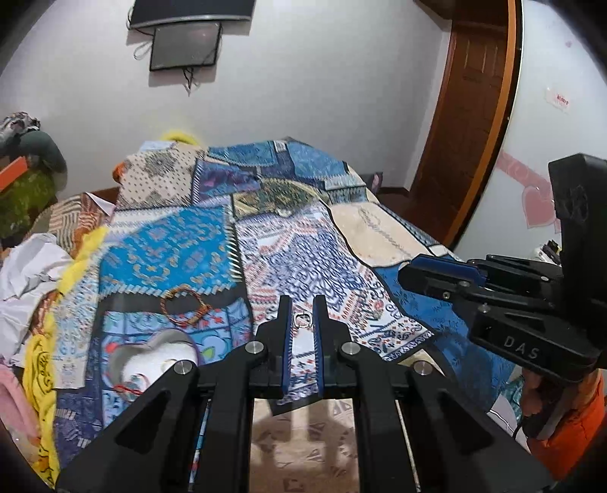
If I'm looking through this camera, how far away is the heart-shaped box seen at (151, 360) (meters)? about 0.171 m
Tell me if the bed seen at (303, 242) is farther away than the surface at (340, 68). no
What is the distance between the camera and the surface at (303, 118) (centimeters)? about 145.6 cm
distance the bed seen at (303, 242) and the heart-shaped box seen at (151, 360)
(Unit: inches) about 9.5 in
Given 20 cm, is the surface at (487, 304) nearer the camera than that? yes
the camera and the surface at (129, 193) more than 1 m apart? no
